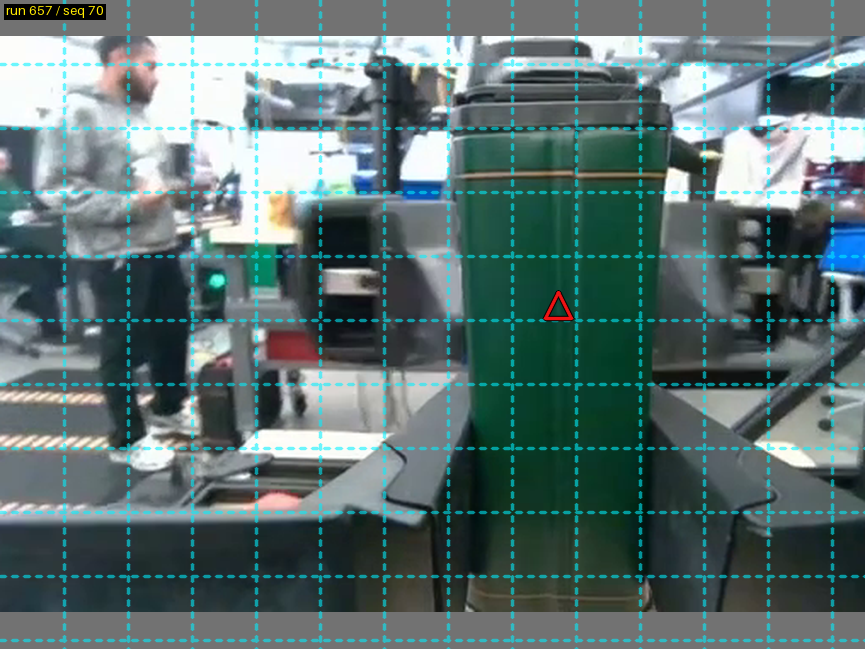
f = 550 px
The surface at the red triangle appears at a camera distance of three inches.
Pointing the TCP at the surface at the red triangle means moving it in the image up.
